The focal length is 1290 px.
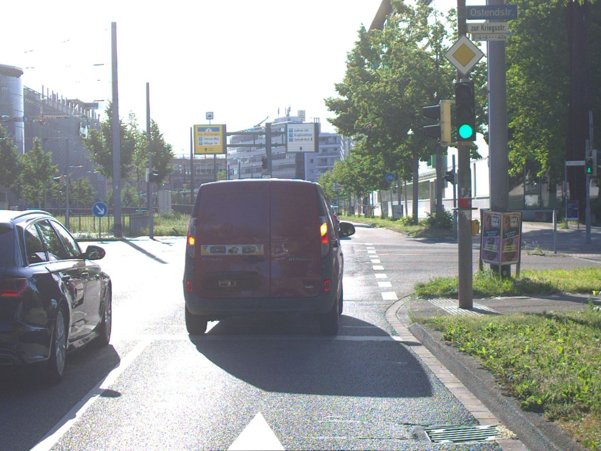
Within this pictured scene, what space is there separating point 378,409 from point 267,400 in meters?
0.92

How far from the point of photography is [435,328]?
14275mm

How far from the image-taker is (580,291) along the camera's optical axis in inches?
803

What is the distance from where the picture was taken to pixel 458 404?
9900mm

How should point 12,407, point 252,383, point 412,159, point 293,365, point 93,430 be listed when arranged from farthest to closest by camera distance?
point 412,159 → point 293,365 → point 252,383 → point 12,407 → point 93,430

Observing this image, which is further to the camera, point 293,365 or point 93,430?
point 293,365

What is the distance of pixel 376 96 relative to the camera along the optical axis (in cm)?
5684

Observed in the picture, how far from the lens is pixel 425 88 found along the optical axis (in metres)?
55.1

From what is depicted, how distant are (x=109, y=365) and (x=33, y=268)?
7.66ft

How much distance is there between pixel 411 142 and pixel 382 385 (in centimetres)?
5480

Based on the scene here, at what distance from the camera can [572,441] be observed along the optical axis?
761 cm

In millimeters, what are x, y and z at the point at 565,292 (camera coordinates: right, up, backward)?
(4169, -1041, -20263)

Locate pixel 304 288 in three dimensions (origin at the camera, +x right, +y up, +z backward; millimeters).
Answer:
(42, -667, -13825)

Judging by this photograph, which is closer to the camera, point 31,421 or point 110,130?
point 31,421

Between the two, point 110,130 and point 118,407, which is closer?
point 118,407

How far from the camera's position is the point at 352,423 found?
8888 millimetres

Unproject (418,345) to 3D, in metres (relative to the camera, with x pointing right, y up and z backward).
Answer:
(1.29, -1.30, -14.05)

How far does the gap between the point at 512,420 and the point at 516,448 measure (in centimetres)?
77

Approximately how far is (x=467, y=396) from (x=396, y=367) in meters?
1.85

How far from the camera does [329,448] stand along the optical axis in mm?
8032

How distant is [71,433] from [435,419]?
2572 mm

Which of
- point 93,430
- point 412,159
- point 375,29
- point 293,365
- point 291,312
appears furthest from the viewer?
point 412,159

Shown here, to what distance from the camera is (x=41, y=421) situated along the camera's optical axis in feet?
29.2
